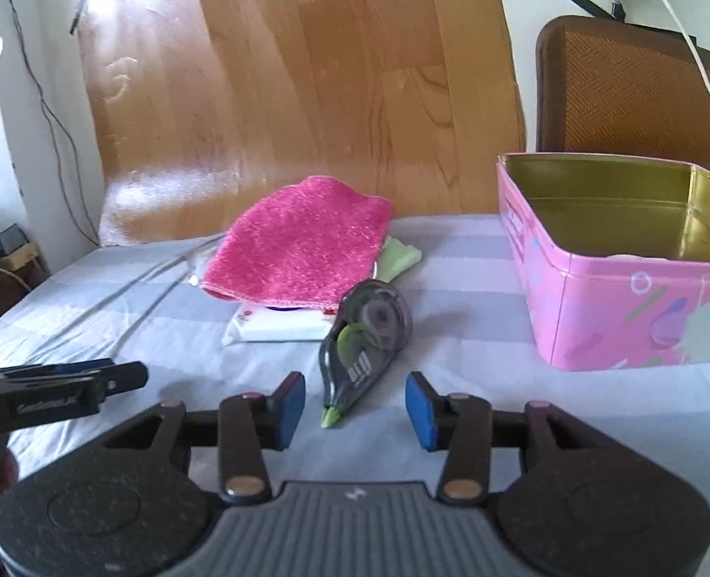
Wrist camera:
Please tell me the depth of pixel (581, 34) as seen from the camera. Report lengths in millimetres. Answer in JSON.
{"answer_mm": 263}
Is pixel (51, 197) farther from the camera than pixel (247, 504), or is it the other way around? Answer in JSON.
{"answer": "pixel (51, 197)"}
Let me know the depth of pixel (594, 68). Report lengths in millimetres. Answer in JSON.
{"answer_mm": 284}
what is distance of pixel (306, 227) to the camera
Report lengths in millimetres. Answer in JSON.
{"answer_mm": 325}
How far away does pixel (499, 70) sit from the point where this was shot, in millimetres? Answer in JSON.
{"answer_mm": 345}
